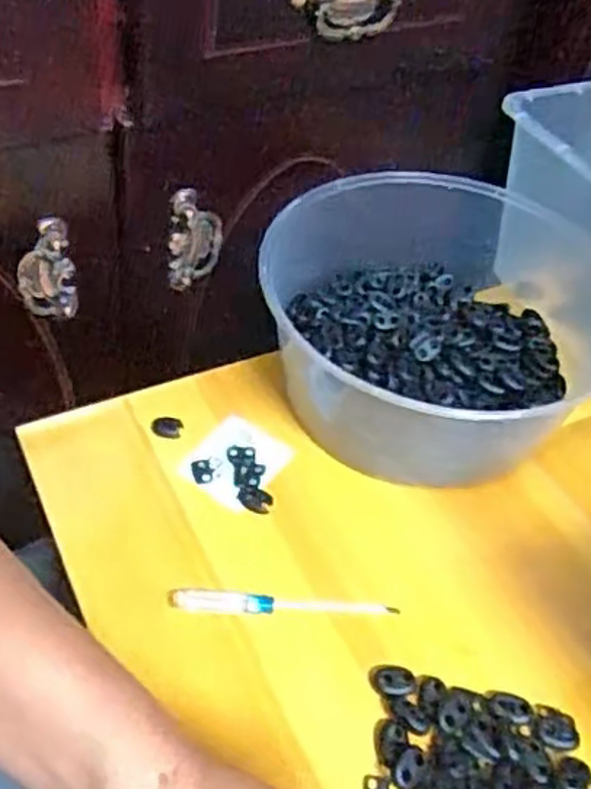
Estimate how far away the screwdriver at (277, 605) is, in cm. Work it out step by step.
Opposite edges: (168, 600), (398, 611)
True size across the view ≈ 12.4 cm
Apparent size = sqrt((398 - 168)^2 + (611 - 600)^2) = 230 px
Focal length ≈ 830 px
Distance = focal length * true size / apparent size = 830 * 12.4 / 230 = 44.7 cm
